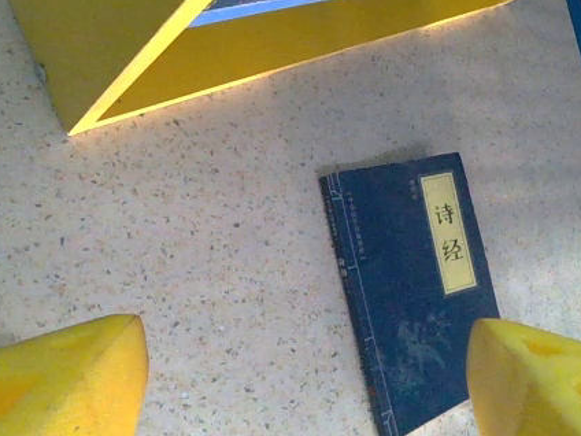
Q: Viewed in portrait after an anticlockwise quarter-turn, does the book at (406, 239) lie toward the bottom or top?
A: top
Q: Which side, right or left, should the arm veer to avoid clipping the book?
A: left
